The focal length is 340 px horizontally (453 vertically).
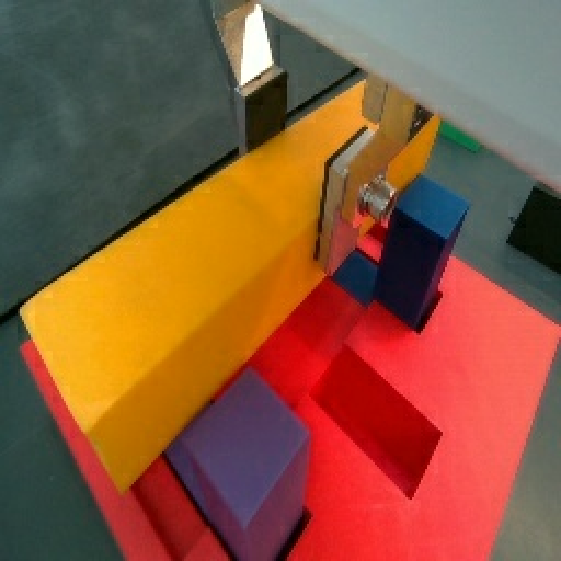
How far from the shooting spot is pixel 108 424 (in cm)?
8.6

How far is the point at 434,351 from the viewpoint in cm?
19.8

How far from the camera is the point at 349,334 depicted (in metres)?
0.204

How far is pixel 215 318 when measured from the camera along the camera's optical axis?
0.102 meters

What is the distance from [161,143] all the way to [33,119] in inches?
4.26

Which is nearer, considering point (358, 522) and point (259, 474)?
point (259, 474)

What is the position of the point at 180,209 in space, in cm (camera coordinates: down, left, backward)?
(-1.9, 3.3, -12.0)

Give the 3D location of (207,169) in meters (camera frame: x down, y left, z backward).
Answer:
(-0.096, 0.076, -0.390)

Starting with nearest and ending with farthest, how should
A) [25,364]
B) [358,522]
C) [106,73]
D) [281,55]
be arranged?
[358,522], [25,364], [106,73], [281,55]

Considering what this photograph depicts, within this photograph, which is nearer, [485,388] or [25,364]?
[485,388]

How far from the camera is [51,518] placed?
20.1cm

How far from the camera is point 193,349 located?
10.1 centimetres

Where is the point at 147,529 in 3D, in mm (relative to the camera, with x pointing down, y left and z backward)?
(81, 55, -149)

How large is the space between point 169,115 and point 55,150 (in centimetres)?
11.1

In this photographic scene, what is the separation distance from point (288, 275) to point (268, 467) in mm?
50

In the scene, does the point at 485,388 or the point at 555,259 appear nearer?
the point at 485,388

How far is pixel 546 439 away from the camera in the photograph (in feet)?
0.745

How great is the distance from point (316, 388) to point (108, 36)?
1.039 feet

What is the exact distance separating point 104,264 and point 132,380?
0.112 feet

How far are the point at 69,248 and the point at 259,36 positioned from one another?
10.00 inches

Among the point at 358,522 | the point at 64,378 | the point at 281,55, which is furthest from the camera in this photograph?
the point at 281,55

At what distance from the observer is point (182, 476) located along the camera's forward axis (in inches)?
6.93

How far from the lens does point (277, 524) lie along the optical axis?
132 millimetres
